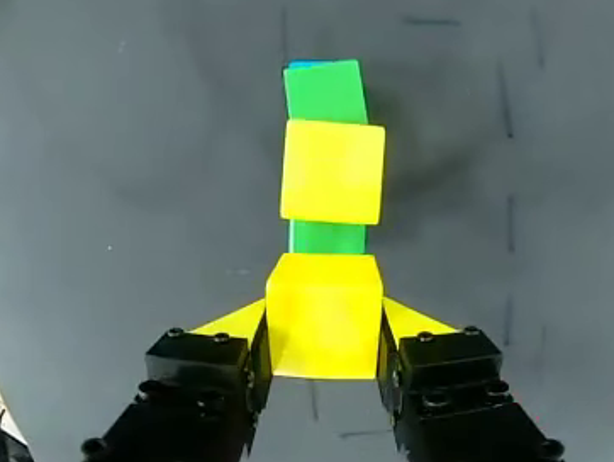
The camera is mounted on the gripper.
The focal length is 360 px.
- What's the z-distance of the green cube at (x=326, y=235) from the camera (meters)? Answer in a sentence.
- The estimated depth of the green cube at (x=326, y=235) from the camera is 0.129 m.
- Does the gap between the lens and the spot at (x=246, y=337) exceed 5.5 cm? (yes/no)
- Yes.
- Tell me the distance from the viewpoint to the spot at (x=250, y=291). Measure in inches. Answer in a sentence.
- Seen from the camera, the spot at (x=250, y=291) lies at a depth of 8.2 in.
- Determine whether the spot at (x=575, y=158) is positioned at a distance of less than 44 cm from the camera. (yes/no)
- Yes.
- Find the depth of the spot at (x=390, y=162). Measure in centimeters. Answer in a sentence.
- Along the camera's viewing axis, the spot at (x=390, y=162) is 18.9 cm out.
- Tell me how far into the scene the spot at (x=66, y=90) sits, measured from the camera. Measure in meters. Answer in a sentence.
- The distance from the camera to the spot at (x=66, y=90) is 0.195 m.
